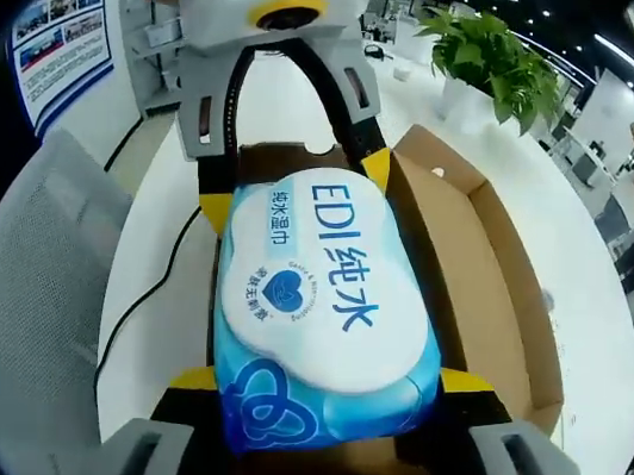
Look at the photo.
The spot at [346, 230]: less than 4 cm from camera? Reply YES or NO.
NO
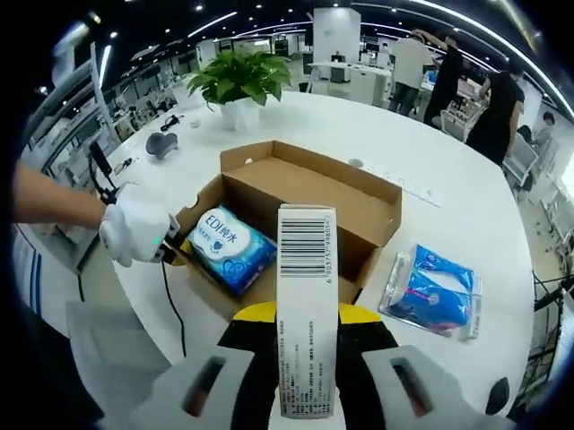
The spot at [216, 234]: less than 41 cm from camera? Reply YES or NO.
YES
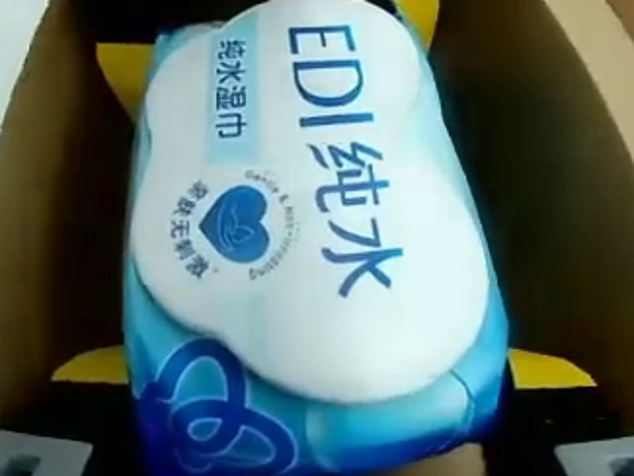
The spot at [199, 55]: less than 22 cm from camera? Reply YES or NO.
YES
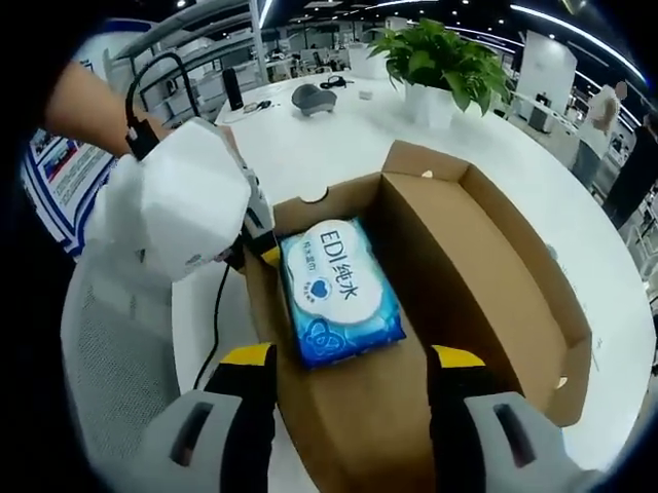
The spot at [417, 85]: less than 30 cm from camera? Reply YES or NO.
NO
